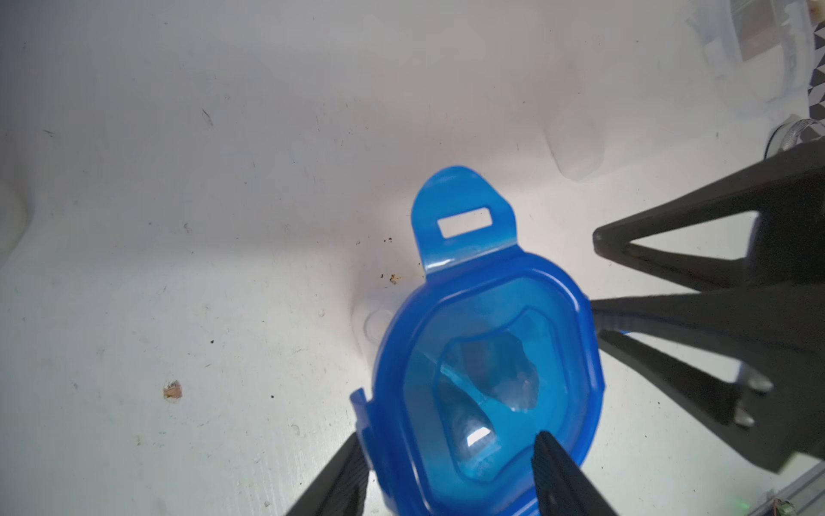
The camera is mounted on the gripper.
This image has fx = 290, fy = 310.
Question: Does the robot need to move its hand up or down, as its camera sees things, to point at the blue lid at (486, 357)?
Answer: Up, toward the blue lid at (486, 357).

Question: What's the left-right separation from the fingertips to the blue lid at (486, 357)?
Answer: I'd say 1.6 cm right.

Question: How deep is the blue lid at (486, 357) relative to the fingertips, in the gripper's pointing direction?
Answer: Close to 1.3 cm.

